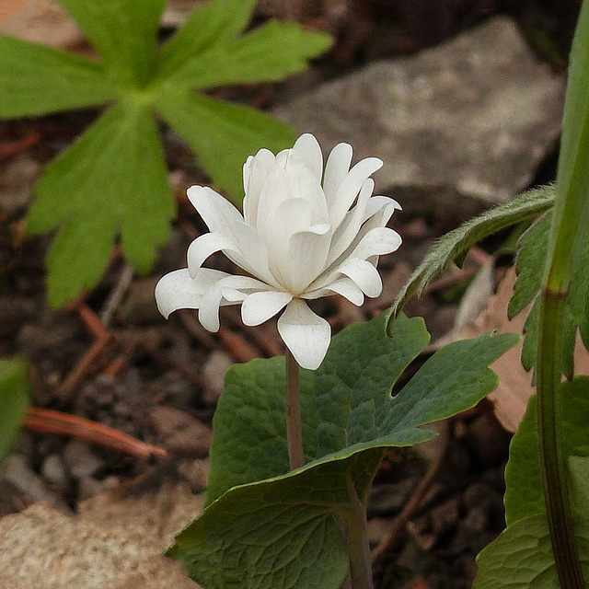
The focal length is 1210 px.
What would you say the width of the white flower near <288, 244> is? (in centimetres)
4.6 cm
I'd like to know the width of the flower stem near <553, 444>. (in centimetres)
0.4 cm
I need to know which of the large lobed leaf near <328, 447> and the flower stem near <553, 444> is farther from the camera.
the large lobed leaf
